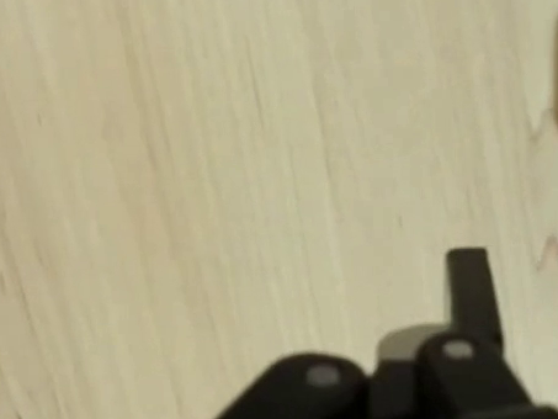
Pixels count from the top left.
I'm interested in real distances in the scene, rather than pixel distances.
direct distance point (110, 90)–point (74, 99): 2 centimeters.
point (33, 70) z-depth: 37 centimeters.
point (197, 412) → point (15, 94) length: 15 centimeters.
point (110, 90) observed depth: 35 centimeters.
point (212, 344) depth (from camera): 36 centimeters.
distance from point (36, 354) to point (33, 70): 13 centimeters.
